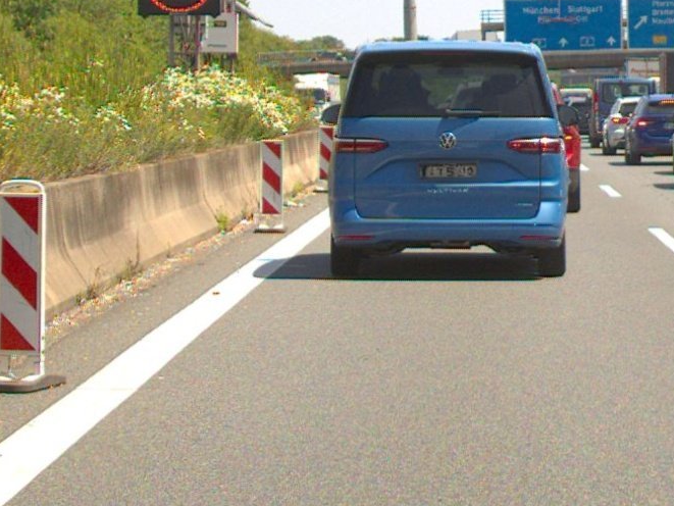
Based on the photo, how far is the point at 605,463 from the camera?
1406cm

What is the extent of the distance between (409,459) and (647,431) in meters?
1.60

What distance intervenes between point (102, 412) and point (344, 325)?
596cm

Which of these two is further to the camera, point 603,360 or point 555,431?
point 603,360

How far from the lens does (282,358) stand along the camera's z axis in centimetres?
1919

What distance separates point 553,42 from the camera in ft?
90.4

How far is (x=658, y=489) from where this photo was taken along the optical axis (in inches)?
521

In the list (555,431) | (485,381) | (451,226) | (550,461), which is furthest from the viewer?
(451,226)

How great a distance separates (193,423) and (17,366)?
1.87 metres

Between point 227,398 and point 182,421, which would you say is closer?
point 182,421

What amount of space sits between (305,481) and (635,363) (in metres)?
5.77

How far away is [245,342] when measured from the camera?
20457 millimetres

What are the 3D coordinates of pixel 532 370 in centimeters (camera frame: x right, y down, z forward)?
(104, 62, 1855)

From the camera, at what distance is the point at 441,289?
25.9 meters

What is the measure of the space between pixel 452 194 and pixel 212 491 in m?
14.1

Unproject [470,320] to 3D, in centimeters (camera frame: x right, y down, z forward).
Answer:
(86, 43, 2241)

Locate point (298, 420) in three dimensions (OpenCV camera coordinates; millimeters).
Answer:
(-175, 754, 15869)

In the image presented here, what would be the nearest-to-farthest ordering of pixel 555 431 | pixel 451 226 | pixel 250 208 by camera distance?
pixel 555 431, pixel 451 226, pixel 250 208

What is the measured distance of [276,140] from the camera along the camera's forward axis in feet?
143

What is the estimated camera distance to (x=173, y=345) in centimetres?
2029

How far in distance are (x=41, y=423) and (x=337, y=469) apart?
230 centimetres

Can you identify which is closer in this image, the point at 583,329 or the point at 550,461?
the point at 550,461

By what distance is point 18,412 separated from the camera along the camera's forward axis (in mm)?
16161
